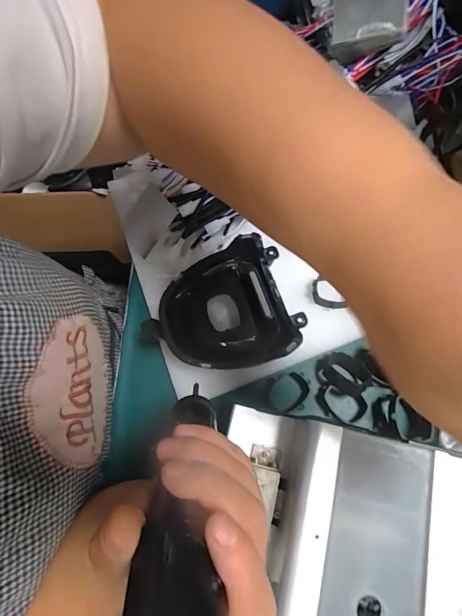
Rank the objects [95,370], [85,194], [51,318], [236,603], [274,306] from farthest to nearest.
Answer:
1. [85,194]
2. [274,306]
3. [95,370]
4. [51,318]
5. [236,603]

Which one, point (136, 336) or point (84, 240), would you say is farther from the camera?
point (84, 240)

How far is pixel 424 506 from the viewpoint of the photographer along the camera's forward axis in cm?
22.1

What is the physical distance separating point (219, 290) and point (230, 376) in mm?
97

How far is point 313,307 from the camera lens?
41.0cm

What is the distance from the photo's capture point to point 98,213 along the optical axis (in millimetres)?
787

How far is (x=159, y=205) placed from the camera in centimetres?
40.0

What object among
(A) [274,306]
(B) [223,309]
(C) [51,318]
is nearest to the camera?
(C) [51,318]

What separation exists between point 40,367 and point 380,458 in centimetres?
24.8

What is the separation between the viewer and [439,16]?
39.0cm

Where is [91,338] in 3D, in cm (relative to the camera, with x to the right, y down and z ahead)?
(-12.6, 2.7, 32.0)

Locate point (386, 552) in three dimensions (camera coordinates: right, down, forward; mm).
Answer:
(94, 148, 214)

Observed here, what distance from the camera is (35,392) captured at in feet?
0.864

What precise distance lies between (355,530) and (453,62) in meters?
0.457

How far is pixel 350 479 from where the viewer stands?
229mm

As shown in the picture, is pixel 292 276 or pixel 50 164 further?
pixel 292 276

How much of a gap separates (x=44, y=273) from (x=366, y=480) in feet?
0.936

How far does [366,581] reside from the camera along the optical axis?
0.210 metres

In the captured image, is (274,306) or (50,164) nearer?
(50,164)

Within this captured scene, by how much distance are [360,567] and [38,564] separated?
0.703 feet

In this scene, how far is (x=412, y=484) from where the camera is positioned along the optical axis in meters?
0.224

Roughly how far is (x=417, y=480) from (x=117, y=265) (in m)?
0.541

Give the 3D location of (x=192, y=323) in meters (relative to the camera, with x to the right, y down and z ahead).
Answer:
(-0.042, 0.017, 0.380)
